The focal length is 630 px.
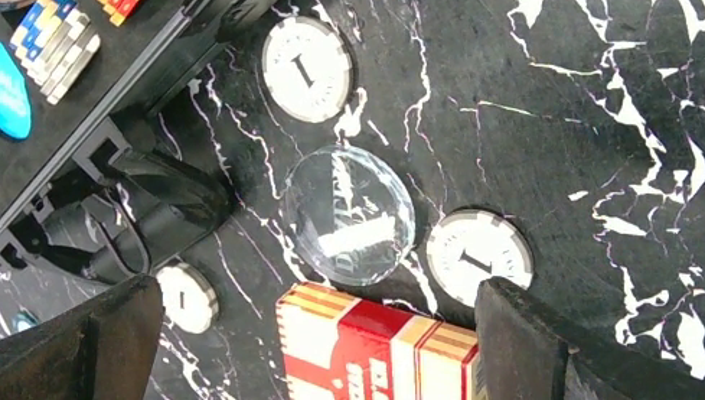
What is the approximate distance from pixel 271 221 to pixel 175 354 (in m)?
0.14

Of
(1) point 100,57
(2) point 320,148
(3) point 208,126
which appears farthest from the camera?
(3) point 208,126

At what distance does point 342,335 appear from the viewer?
0.25m

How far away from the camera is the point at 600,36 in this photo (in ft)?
0.59

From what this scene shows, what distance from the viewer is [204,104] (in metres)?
0.27

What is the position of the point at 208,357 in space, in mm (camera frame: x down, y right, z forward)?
(89, -81, 349)

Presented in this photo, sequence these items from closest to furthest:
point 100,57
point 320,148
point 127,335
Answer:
point 127,335 → point 100,57 → point 320,148

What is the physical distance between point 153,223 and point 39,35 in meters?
0.10

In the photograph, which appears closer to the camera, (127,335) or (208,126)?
(127,335)

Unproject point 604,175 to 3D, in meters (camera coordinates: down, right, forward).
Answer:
(-0.008, 0.078, 0.195)

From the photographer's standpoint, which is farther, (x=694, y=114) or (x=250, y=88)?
(x=250, y=88)

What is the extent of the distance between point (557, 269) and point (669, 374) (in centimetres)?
13.2

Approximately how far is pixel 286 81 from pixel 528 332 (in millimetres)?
162

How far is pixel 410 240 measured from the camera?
242 mm

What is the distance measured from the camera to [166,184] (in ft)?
0.85

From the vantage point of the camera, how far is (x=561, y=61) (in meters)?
0.19

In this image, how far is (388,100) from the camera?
22.5cm

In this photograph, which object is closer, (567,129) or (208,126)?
(567,129)

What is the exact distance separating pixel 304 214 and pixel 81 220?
176 mm

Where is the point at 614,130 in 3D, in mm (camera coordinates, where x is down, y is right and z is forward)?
(-21, 79, 188)

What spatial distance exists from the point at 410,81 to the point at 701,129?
91 mm

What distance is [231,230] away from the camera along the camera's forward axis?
297 mm

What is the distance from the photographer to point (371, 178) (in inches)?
9.35
